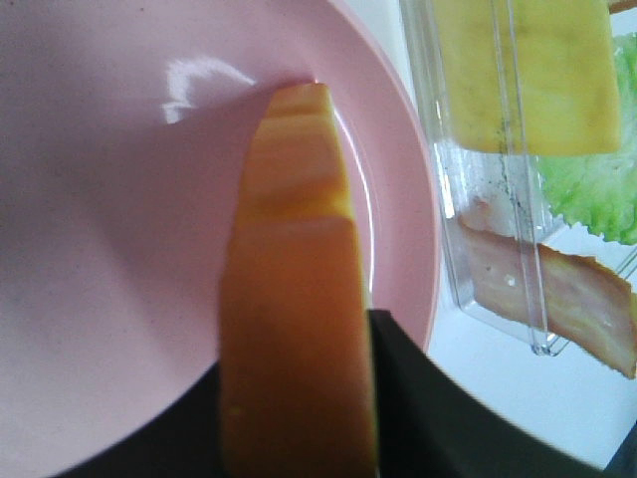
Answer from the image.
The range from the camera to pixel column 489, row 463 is 6.1 centimetres.
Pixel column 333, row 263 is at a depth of 6.9 centimetres.
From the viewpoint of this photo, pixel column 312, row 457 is 6.4 centimetres away.
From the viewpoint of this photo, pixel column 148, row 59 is 14.6 centimetres away.
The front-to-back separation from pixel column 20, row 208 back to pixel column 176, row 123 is 2.1 centimetres.
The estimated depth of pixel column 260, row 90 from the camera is 16.8 centimetres.
